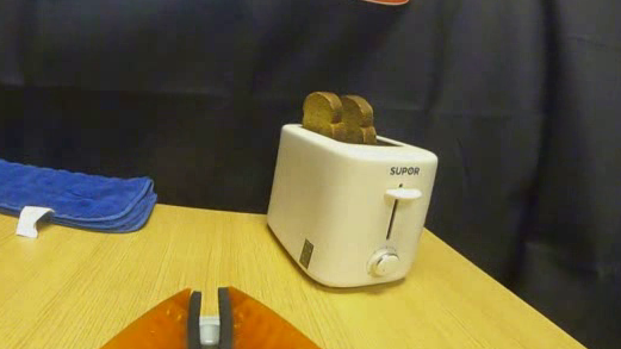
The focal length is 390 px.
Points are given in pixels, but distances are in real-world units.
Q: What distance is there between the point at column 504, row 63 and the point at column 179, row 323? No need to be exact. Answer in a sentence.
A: They're about 26 inches apart.
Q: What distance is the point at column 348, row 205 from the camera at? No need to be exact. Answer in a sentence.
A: That's 14 inches.
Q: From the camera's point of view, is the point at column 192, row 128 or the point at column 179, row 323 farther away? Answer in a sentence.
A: The point at column 192, row 128 is deeper.
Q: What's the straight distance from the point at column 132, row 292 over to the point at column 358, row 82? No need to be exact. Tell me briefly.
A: Approximately 18 inches.
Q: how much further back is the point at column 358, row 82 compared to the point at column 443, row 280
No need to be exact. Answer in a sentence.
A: It's 6 inches farther away.
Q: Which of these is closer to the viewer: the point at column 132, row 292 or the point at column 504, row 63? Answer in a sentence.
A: The point at column 132, row 292 is the nearer one.
